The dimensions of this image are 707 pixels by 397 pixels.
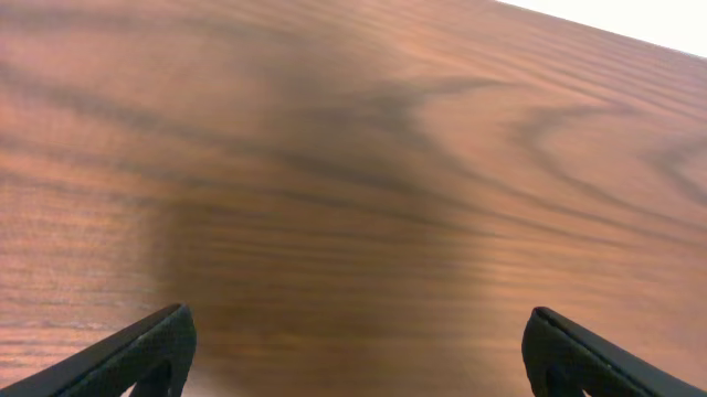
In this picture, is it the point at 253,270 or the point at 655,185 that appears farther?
the point at 655,185

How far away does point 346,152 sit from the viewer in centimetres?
18.4

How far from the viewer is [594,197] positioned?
0.219 meters

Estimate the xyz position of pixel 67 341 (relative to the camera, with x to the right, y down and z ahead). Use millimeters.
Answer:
(-108, 53, 133)

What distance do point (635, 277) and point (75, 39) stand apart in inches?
12.71

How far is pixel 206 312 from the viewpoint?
14.8 centimetres

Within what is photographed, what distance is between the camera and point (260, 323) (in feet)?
0.499

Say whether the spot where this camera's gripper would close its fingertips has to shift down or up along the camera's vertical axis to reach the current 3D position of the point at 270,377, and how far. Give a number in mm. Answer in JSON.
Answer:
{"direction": "down", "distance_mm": 40}

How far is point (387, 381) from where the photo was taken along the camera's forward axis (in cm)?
15.9

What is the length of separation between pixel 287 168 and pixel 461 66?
12.7 cm

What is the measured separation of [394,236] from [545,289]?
0.089 metres

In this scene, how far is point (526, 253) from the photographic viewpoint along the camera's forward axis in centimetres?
19.6

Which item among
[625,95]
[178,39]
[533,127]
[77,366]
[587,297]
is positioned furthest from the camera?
[625,95]

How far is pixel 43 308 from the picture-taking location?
13.4 centimetres

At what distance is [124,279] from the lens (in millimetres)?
143

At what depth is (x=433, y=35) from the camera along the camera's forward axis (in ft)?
0.727

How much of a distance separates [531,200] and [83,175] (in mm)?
224

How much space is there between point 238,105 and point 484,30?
16.7cm

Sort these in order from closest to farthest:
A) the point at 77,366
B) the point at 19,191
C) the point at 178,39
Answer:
the point at 77,366 → the point at 19,191 → the point at 178,39

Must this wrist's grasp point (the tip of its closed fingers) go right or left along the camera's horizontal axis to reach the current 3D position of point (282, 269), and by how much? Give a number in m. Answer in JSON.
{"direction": "left", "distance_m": 0.032}

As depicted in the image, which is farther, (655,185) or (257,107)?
(655,185)

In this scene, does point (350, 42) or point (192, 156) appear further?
point (350, 42)

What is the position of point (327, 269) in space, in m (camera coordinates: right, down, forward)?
(-0.013, 0.032, 0.166)

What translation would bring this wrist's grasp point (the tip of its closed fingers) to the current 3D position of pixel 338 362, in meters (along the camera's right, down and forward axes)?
(-0.007, 0.037, 0.060)

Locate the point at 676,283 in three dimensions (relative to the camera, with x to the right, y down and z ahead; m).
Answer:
(0.196, 0.052, 0.217)

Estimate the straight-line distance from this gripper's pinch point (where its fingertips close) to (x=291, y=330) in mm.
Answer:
69

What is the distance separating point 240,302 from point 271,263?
0.021 m
